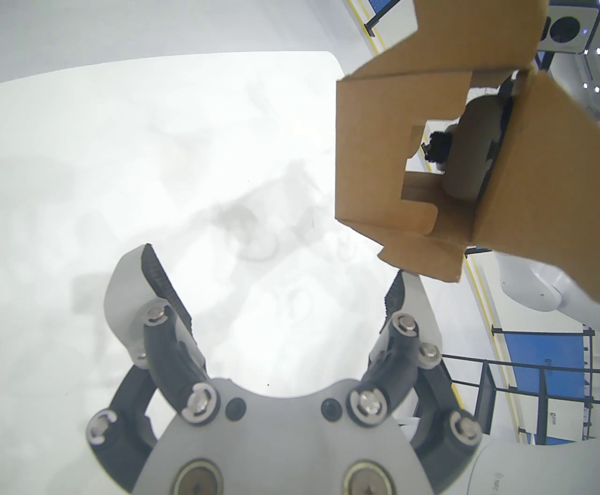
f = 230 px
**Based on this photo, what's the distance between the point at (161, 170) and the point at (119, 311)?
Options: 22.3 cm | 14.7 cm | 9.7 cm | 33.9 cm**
22.3 cm

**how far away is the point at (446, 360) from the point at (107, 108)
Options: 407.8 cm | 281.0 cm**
281.0 cm

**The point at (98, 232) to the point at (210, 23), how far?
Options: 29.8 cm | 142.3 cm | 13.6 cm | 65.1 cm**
142.3 cm

